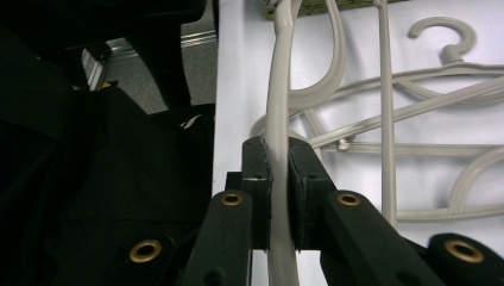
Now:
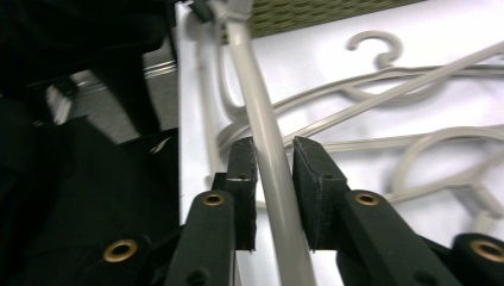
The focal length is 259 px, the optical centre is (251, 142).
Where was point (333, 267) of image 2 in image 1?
hidden
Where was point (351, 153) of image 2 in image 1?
[403, 157]
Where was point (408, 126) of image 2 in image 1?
[474, 134]
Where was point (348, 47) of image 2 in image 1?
[409, 34]
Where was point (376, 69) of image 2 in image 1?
[441, 63]
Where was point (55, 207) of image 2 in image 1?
[88, 177]
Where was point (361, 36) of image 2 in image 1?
[426, 23]
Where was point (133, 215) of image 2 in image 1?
[163, 193]
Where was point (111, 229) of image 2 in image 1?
[140, 206]
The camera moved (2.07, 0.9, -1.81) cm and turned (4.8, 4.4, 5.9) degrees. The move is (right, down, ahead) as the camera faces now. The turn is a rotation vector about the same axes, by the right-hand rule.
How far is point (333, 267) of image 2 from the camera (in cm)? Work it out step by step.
In image 1: hidden, so can't triangulate
Depth by eye ≈ 20.5 cm
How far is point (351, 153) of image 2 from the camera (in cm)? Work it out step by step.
In image 1: (403, 157)
Lens distortion: small
With the camera's turn undone = (403, 157) rotated by (-4.8, -4.4, -5.9) degrees = (380, 164)
Disparity in x = 380 - 351 = 29 px
Pixels from centre = 380 - 251 = 129 px
Depth = (focal length · move right - pixels from centre · move ahead) / disparity = (259 · 2.07 - 129 · (-1.81)) / 29 = (536.13 - (-233.49)) / 29 = 769.62 / 29 = 26.5 cm
